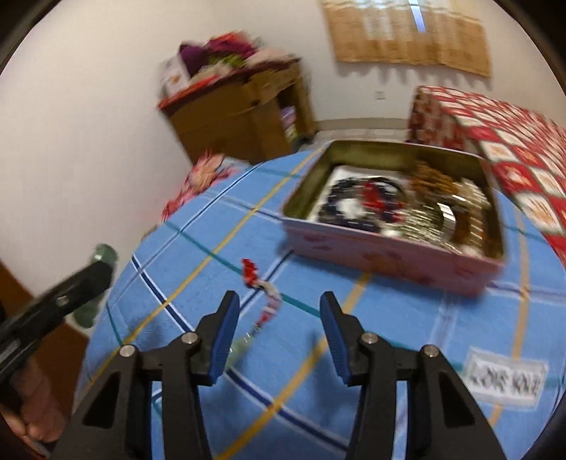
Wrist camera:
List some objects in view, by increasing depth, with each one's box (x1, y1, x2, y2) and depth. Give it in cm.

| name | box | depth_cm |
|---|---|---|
| pink box | [282, 141, 504, 296] | 12.7 |
| green cylindrical object | [225, 333, 254, 369] | 16.0 |
| dark beaded bracelet | [318, 179, 381, 232] | 21.1 |
| wooden desk | [160, 61, 318, 164] | 96.4 |

